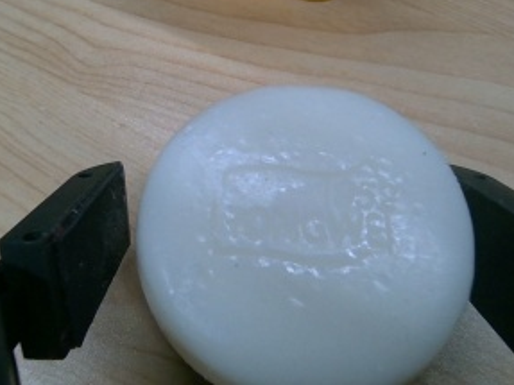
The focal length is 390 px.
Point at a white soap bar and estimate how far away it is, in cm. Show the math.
Pixel: (307, 231)
Edges: (138, 236), (471, 236)
Span in the image = 471 − 138 = 333 px
Physical span ≈ 5.6 cm
Depth = focal length × physical span / span in the image = 390 × 5.6 / 333 = 6.6 cm
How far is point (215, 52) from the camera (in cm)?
13.5
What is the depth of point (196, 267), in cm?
6.1
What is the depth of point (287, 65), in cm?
13.3
